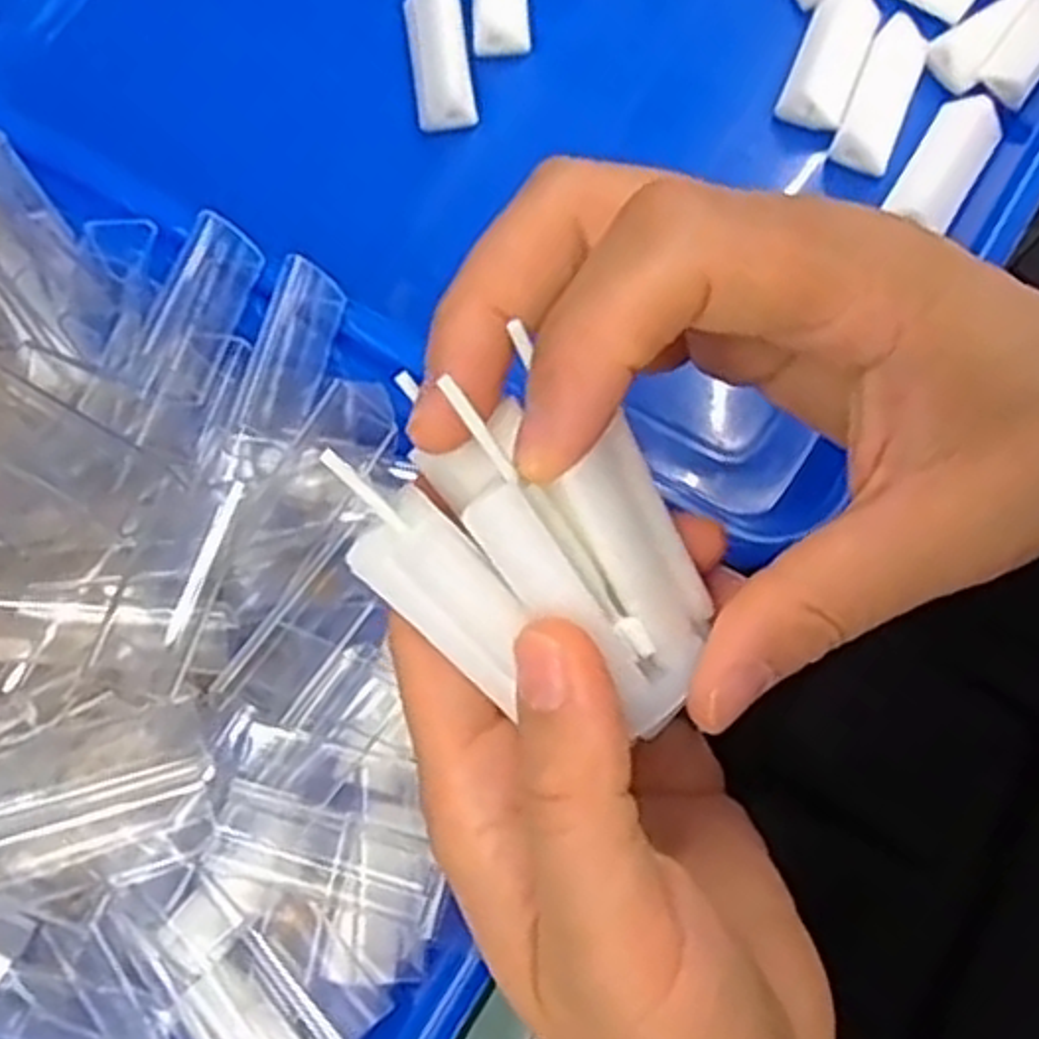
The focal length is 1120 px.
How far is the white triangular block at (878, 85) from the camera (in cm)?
34.6
